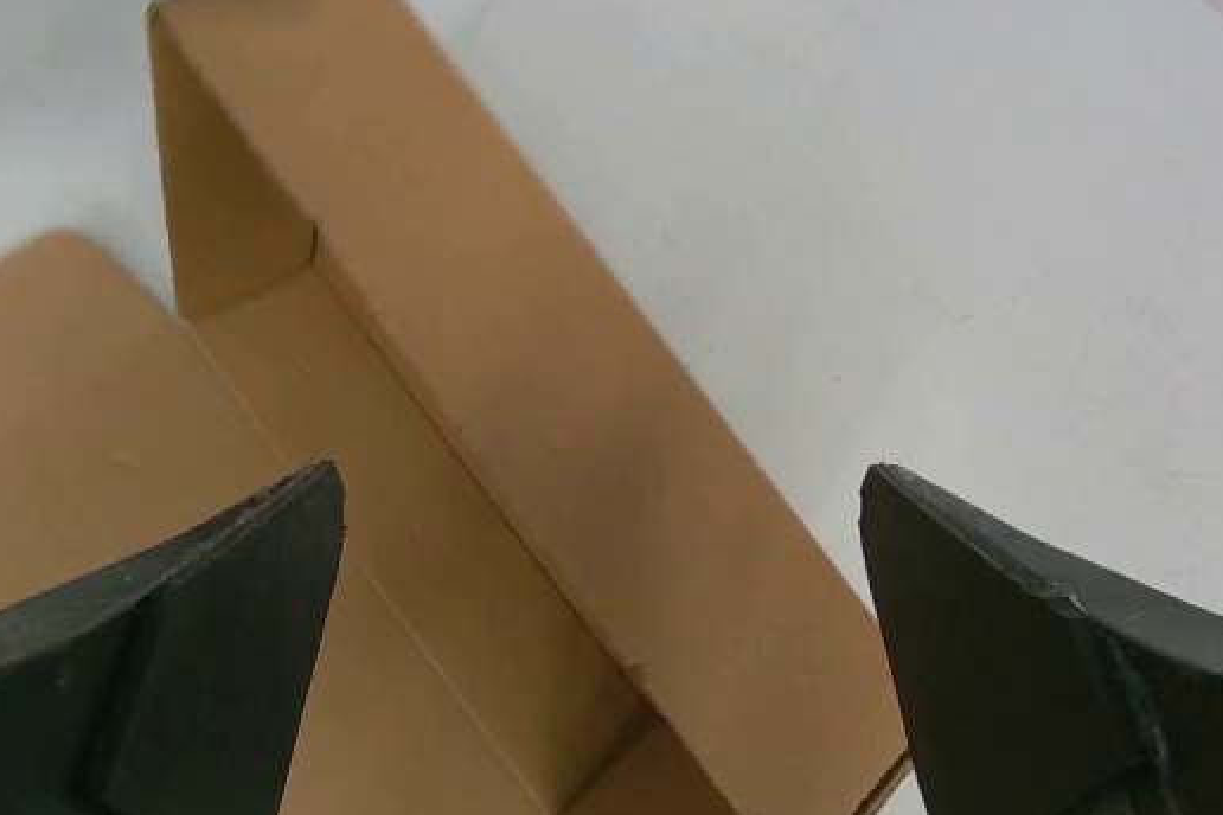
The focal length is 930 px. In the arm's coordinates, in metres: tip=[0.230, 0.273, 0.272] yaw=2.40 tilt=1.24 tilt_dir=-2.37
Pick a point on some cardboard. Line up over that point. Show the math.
Cardboard: at (572, 489)
Going straight down, the gripper lands at: (548, 547)
Offset right in the picture ≈ 0.006 m
Offset up in the picture ≈ 0.013 m
Picture right, in the arm's axes = (cos(yaw), sin(yaw)) = (cos(2.40), sin(2.40)) = (-0.737, 0.675)
Picture up, in the arm's axes = (-sin(yaw), cos(yaw)) = (-0.675, -0.737)
Move = offset right · picture right + offset up · picture up = 0.006 · (-0.737, 0.675) + 0.013 · (-0.675, -0.737) = (-0.013, -0.006) m
Target = tip + move = (0.230, 0.273) + (-0.013, -0.006) = (0.217, 0.267) m
Length of the move = √((-0.013)² + (-0.006)²) = 0.014 m
Lined up already (within 0.02 m)? 0.014 < 0.02, so yes
